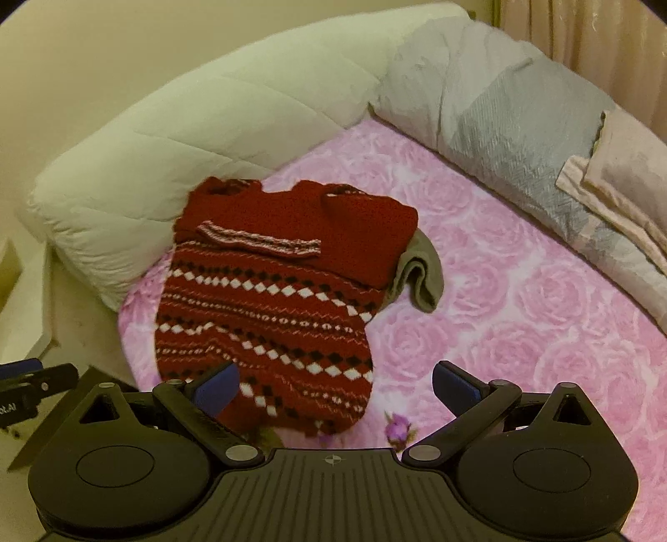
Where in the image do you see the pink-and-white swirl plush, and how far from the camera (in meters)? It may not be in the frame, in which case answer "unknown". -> unknown
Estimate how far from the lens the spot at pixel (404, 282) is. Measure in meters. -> 0.45 meters
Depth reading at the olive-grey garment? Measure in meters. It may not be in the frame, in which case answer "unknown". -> 0.43 meters
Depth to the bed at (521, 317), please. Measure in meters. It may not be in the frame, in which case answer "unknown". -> 0.39 meters
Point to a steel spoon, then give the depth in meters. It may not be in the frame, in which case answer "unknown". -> unknown
